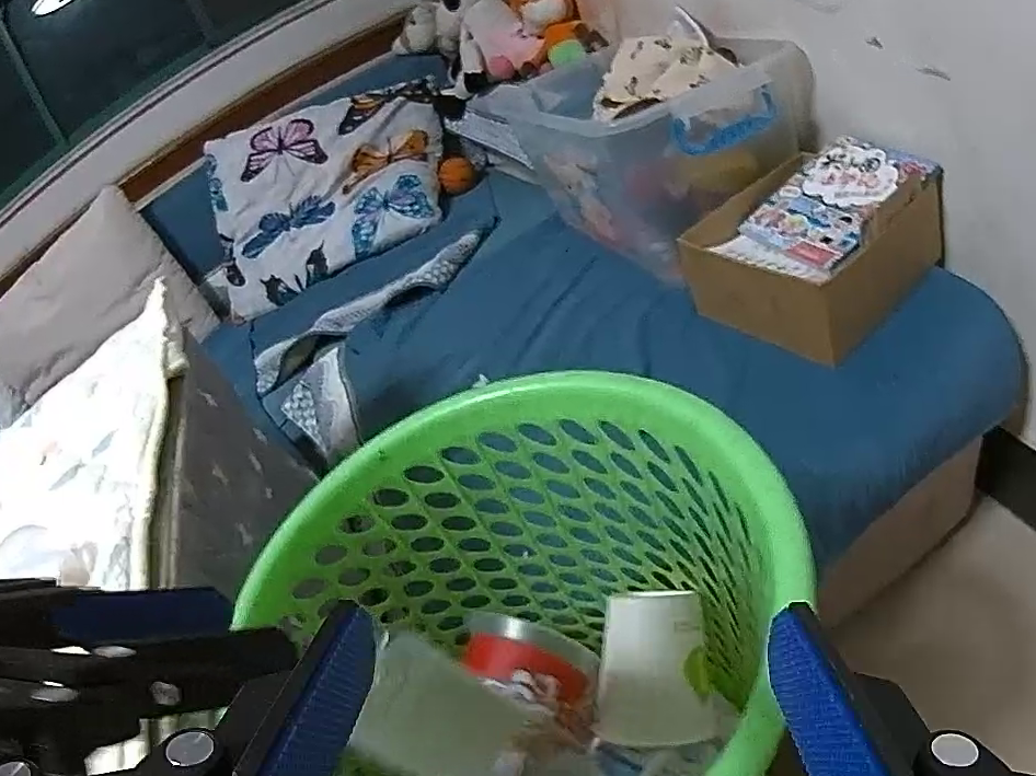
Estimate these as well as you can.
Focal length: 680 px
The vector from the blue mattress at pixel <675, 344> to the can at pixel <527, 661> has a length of 50.5 cm.
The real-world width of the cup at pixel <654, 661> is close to 5.5 cm.
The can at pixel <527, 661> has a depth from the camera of 36.2 cm.
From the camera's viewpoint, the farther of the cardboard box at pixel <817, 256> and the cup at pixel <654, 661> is the cardboard box.
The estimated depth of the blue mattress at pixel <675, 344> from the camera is 78.4 cm.
